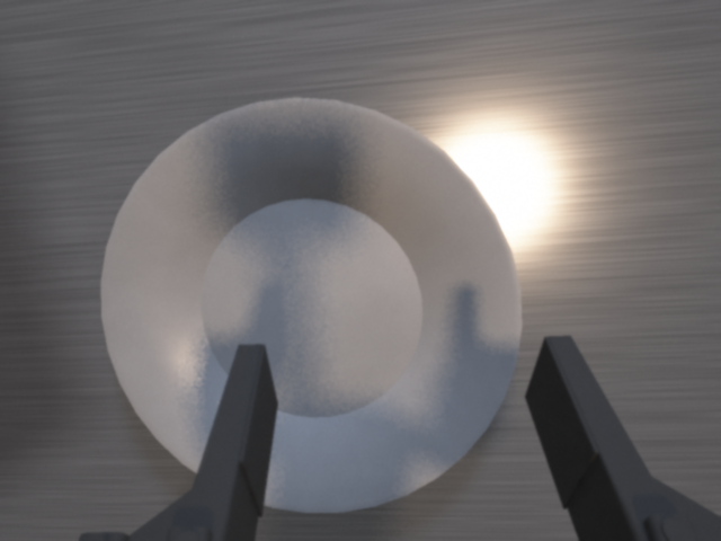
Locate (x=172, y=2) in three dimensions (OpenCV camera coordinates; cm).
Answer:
(-7.5, -10.7, 18.6)

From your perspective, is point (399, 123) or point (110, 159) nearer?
point (399, 123)

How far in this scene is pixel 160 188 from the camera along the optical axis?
0.18 m

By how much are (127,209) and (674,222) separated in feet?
0.71

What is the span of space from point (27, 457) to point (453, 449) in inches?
8.19

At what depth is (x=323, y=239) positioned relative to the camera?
0.19 metres

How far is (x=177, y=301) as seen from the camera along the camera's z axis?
0.20 m

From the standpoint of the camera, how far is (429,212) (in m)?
0.18

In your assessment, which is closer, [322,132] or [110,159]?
[322,132]

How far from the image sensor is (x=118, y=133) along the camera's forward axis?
198mm

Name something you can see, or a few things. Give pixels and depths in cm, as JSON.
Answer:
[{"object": "plate", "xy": [328, 294], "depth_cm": 19.6}]

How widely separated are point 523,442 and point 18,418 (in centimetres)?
24.0

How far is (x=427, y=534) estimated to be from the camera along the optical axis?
216 millimetres

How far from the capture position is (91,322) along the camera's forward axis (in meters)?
0.21

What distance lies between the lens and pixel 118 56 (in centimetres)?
19.2

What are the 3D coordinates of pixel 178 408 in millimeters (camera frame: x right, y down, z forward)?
(-79, 60, 202)

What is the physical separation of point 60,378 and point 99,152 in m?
0.11
